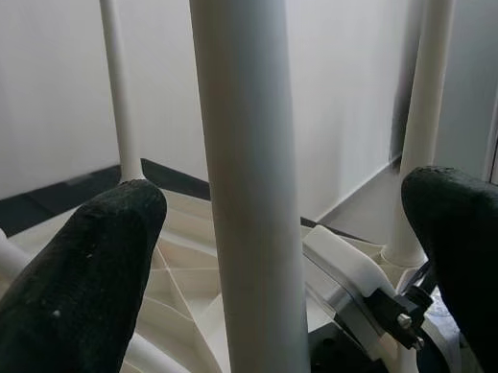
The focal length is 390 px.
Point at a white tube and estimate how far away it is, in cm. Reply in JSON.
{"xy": [270, 293], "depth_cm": 9.7}
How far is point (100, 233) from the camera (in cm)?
6.9
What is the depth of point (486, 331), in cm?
7.0
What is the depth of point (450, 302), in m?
0.082
